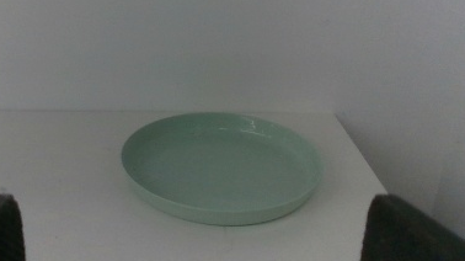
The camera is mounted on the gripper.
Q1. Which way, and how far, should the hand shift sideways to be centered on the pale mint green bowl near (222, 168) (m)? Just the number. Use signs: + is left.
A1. -0.049

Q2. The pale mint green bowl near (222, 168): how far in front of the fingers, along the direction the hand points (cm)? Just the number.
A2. 38.7

